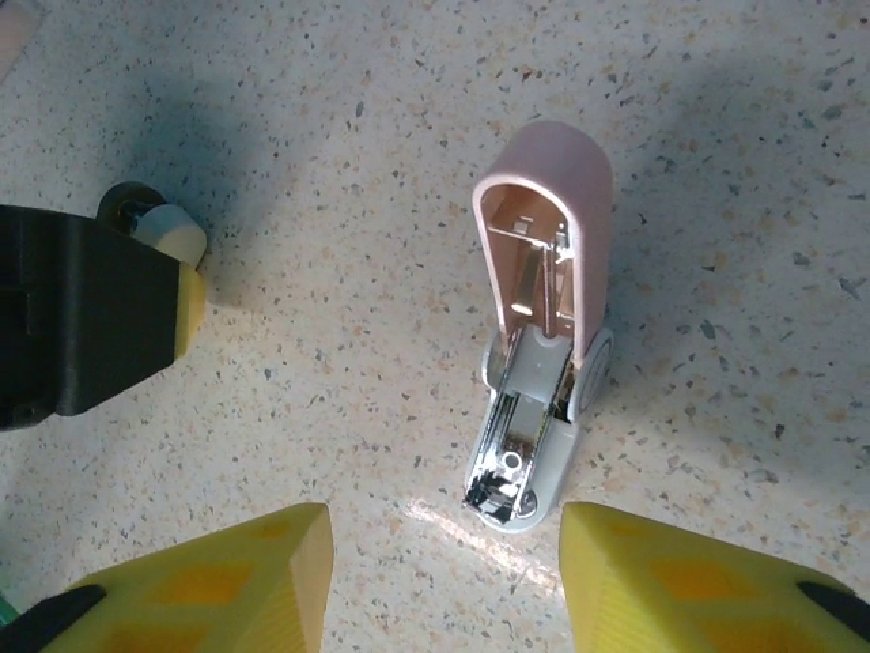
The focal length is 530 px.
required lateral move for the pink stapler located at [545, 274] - Right.
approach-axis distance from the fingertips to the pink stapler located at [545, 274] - 0.045 metres.
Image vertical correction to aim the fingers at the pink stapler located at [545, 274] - Up.
